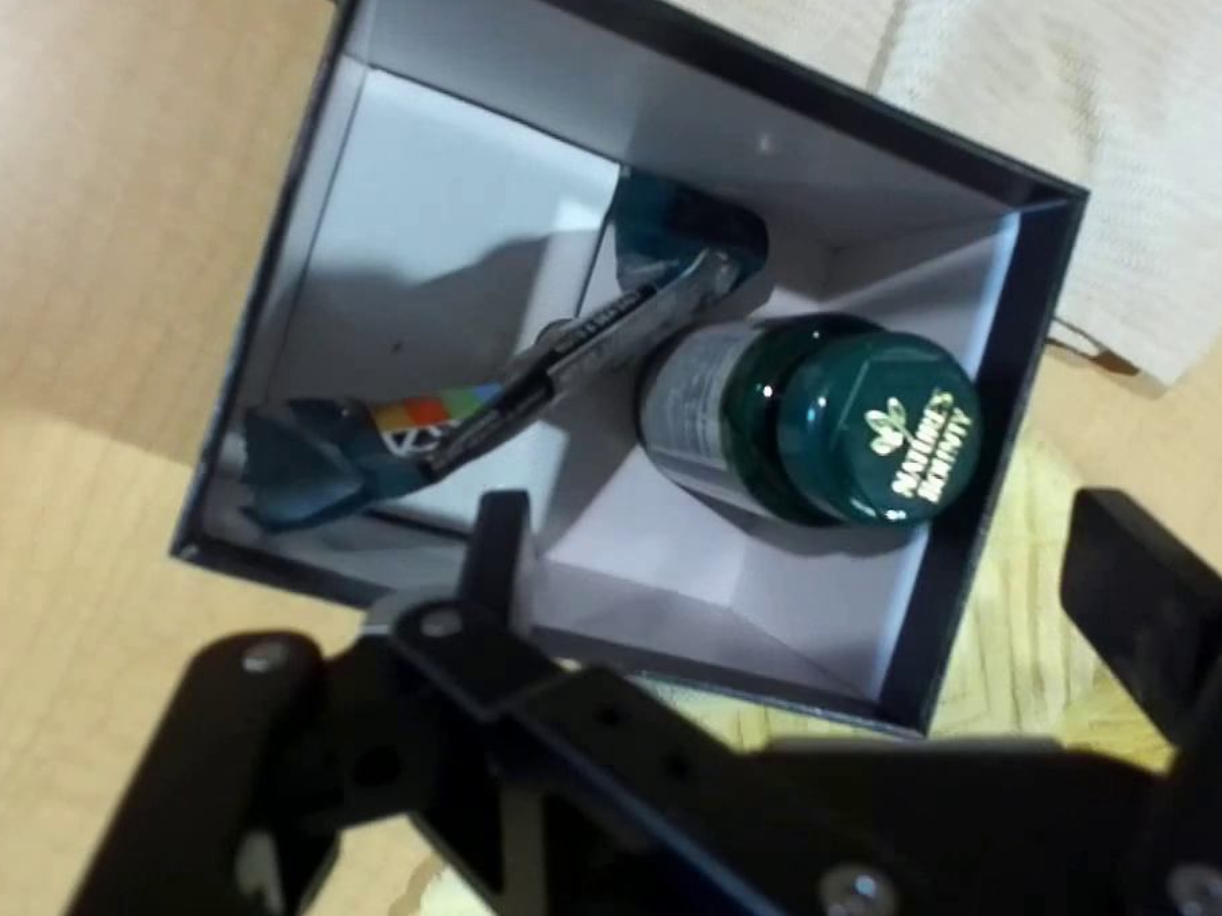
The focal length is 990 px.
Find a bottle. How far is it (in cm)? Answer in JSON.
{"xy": [808, 412], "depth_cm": 19.6}
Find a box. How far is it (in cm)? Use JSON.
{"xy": [514, 77], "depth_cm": 23.5}
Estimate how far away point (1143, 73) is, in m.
0.323
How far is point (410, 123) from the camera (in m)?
0.267
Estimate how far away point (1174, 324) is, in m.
0.328
